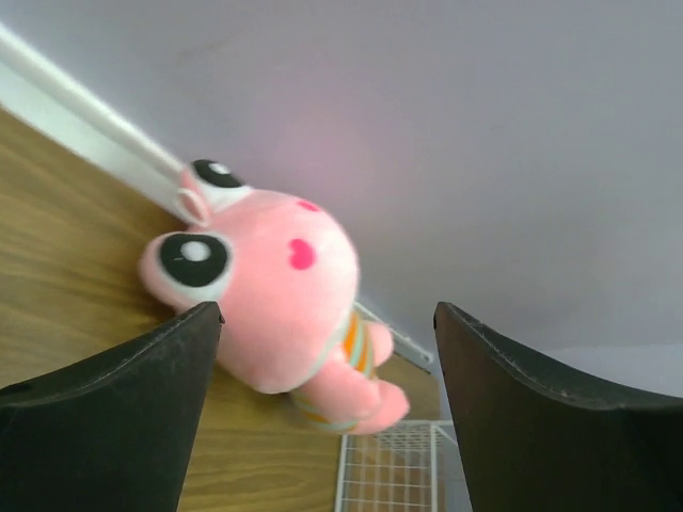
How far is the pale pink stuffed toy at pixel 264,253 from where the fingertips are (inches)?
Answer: 2 in
